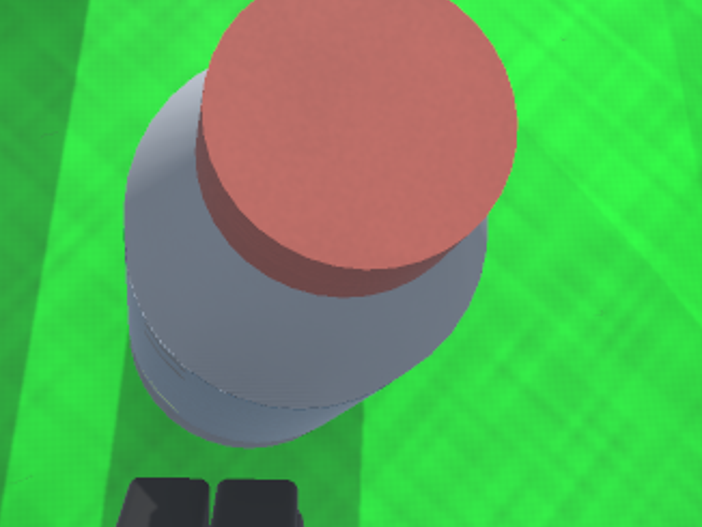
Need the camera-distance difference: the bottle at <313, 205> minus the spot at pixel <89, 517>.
-0.102 m.
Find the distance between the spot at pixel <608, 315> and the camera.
0.234 m.
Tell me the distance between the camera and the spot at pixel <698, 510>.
0.228 m.
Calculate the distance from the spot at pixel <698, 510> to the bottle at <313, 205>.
0.150 m.
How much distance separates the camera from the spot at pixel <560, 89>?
0.243 m.
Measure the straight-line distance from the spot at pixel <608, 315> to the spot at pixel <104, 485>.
0.102 m.
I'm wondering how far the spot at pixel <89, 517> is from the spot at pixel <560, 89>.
0.126 m.
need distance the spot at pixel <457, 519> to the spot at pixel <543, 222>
0.061 m.
